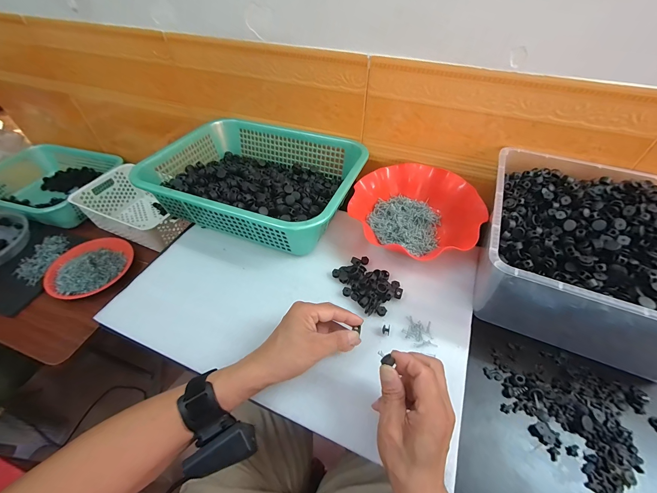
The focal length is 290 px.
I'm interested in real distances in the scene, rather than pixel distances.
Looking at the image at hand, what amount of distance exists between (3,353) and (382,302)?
1.056 meters

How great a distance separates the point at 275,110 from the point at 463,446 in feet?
2.212

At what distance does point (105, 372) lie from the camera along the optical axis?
48.22 inches

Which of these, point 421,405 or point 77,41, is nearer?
point 421,405

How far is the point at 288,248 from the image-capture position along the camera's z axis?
0.495m

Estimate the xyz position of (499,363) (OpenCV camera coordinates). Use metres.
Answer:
(0.234, 0.160, 0.399)

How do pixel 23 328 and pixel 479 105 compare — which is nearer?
pixel 479 105

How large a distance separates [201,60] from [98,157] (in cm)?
69.9

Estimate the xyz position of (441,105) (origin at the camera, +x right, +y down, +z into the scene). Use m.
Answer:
(0.200, -0.250, 0.514)

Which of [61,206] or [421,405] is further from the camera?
[61,206]

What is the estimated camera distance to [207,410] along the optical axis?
0.996 feet

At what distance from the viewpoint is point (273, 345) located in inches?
13.13

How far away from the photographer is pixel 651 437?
341 mm

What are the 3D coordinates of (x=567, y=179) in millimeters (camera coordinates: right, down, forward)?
(382, -108, 465)

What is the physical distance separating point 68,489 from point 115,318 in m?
0.228

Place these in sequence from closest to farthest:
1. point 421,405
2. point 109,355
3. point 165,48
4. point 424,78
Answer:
1. point 421,405
2. point 424,78
3. point 165,48
4. point 109,355

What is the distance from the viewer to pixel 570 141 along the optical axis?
479mm

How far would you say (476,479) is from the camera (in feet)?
1.027

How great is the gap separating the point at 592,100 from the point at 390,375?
1.643 ft

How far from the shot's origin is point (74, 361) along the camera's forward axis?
1156 millimetres

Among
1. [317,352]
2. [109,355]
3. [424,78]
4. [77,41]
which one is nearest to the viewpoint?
[317,352]

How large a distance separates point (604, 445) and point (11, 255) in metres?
1.293

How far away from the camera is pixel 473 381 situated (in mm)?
378
